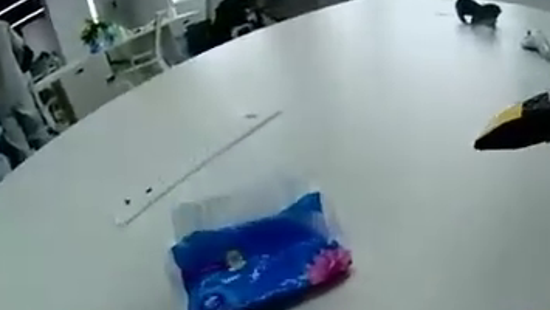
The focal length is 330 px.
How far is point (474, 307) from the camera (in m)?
0.204
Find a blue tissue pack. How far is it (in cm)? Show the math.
Position in the image: (253, 264)
Endpoints: (247, 221), (277, 308)
Apparent size = √((277 − 247)² + (308 − 221)²) = 92 px
Physical size ≈ 7.3 cm
Distance from the camera = focal length × physical size ÷ apparent size = 330 × 7.3 ÷ 92 = 26.2 cm
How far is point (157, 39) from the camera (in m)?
2.052
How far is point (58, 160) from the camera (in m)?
0.562
